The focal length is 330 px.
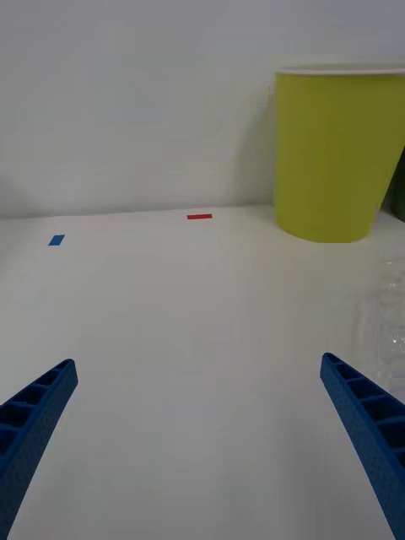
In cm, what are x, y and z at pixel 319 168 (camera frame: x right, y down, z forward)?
(16.1, -14.1, 44.9)

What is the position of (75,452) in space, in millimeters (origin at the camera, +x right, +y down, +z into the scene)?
(-95, 136, 248)

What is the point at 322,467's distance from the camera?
234 millimetres

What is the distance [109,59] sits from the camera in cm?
50.7

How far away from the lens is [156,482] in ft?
0.75

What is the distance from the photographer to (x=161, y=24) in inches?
19.17

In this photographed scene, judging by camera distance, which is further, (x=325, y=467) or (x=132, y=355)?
(x=132, y=355)

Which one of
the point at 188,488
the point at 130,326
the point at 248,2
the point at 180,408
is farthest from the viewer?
the point at 248,2

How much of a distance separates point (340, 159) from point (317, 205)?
0.07 m

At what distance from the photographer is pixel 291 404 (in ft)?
0.90

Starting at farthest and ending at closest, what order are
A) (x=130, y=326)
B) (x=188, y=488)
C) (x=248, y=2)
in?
(x=248, y=2) > (x=130, y=326) > (x=188, y=488)

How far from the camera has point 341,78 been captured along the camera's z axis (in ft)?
1.22

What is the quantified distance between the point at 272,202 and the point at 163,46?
0.32m

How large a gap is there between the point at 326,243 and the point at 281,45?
315mm

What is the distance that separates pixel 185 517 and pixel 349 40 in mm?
646

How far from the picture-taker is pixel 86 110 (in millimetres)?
543

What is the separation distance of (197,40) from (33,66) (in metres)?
0.26

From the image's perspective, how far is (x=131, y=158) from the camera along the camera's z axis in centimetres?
58.9

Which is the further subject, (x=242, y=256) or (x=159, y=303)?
(x=242, y=256)

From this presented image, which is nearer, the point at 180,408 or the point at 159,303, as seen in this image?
the point at 180,408

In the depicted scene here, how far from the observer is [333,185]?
45.6 cm

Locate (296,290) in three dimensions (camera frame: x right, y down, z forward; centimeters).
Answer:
(11.8, 2.3, 40.8)

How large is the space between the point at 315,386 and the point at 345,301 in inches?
5.36
